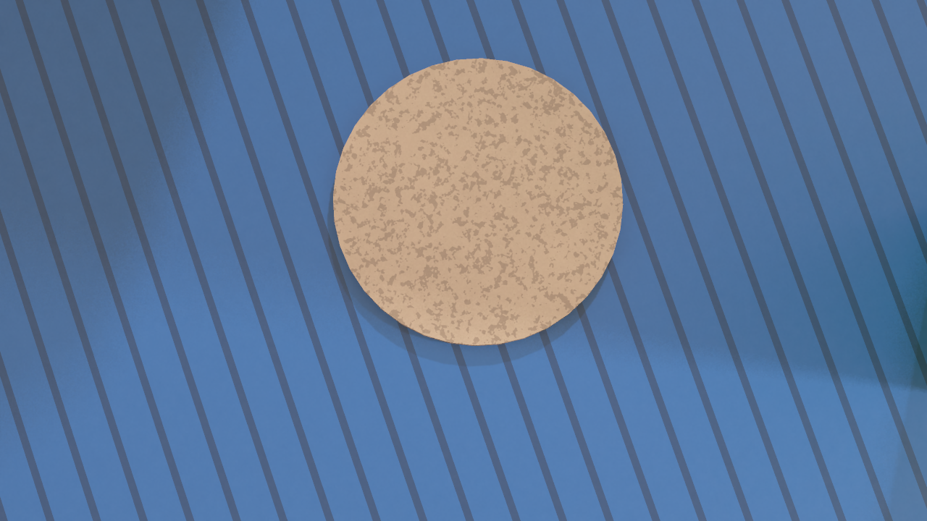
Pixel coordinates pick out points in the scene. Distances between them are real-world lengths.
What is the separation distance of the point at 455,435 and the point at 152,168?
0.403ft

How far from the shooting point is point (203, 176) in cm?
53.3

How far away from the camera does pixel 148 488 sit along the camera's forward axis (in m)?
0.523

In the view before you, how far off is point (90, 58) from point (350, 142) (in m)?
0.084

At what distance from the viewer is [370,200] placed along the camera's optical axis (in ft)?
1.734

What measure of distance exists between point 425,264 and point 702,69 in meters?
0.104

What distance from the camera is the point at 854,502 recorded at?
0.523 metres

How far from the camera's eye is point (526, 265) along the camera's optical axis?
0.526 m

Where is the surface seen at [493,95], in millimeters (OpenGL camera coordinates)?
(9, 50, -532)

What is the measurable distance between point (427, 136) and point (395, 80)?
0.021 metres

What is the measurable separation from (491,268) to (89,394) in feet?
0.415

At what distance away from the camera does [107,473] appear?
20.60 inches

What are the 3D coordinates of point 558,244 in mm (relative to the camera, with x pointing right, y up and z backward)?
(28, 5, -527)

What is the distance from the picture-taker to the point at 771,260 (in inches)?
20.91

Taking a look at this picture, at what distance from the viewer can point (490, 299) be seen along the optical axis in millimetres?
525

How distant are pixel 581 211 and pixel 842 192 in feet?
0.263

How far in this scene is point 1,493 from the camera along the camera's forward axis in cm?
52.3

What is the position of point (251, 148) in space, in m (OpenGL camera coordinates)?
(-0.065, 0.034, -0.534)
